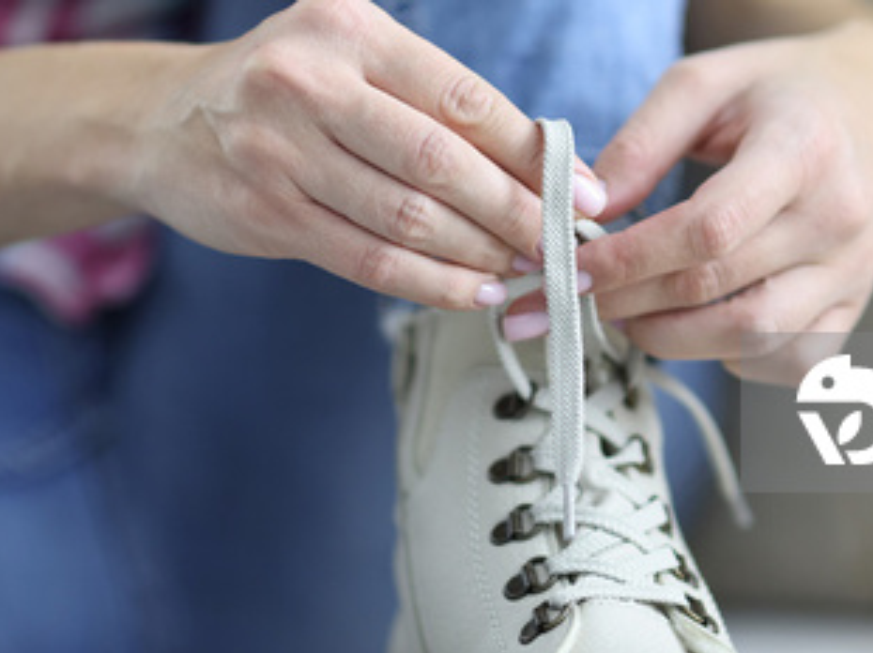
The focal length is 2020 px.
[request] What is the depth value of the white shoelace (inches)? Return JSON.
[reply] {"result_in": 24.3}
